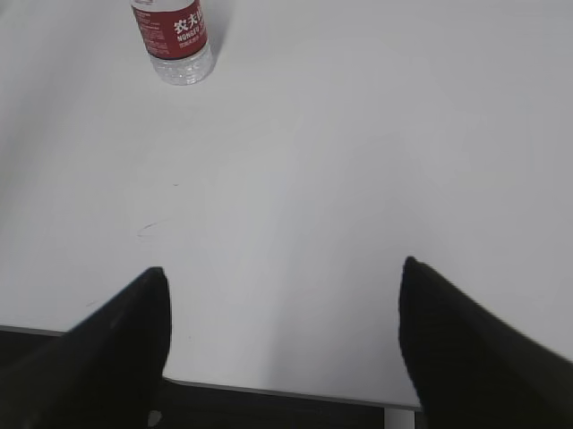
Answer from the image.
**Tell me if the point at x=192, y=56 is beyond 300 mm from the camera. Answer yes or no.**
Yes

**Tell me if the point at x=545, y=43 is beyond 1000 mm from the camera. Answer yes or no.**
No

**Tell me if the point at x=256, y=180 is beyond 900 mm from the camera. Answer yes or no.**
No

